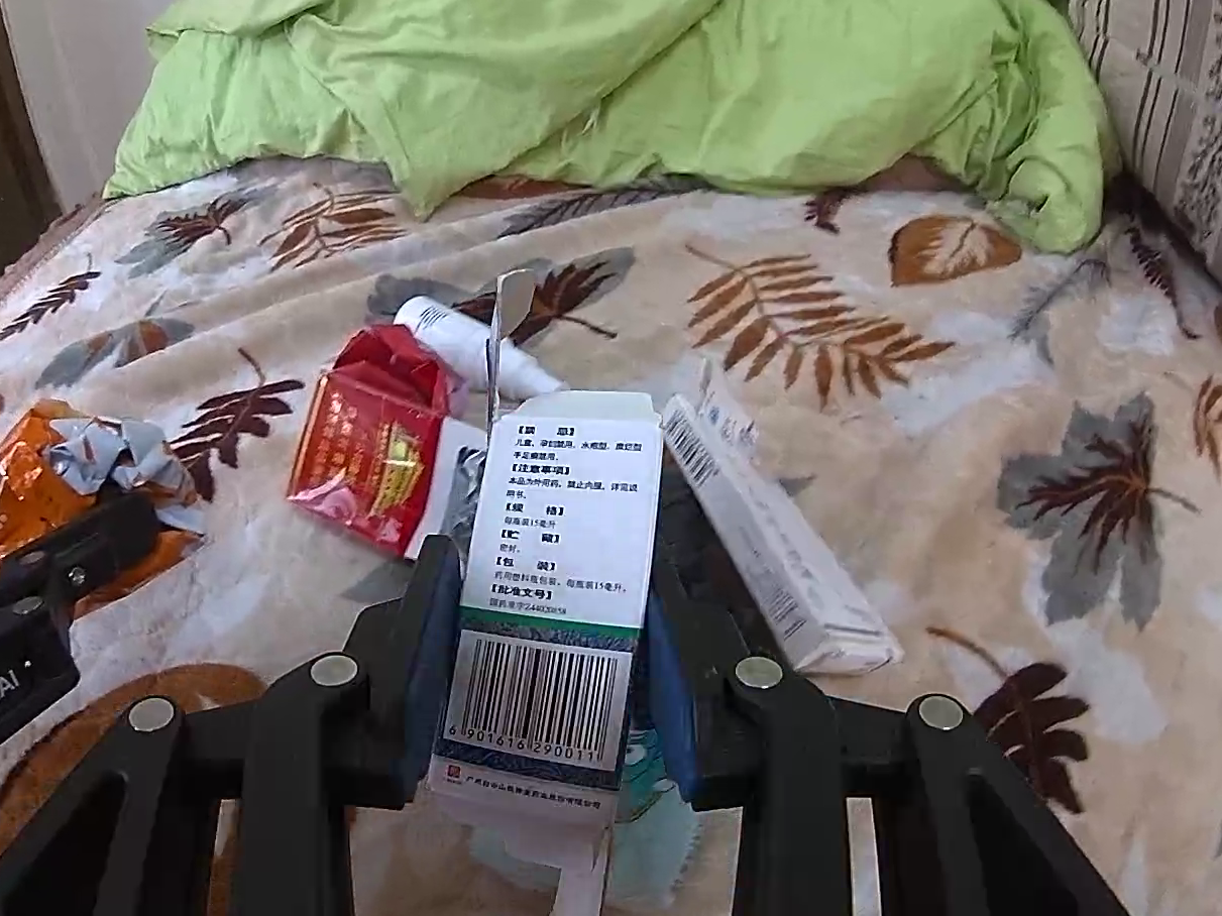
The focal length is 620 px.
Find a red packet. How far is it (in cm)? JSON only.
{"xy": [378, 451], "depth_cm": 22.4}
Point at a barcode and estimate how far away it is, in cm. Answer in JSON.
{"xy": [525, 697], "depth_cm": 9.7}
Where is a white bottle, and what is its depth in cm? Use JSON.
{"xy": [457, 337], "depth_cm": 29.2}
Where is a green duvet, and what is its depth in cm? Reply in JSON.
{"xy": [580, 5], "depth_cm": 44.7}
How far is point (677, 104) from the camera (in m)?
0.482
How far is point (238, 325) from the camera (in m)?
0.344
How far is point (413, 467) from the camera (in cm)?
22.0
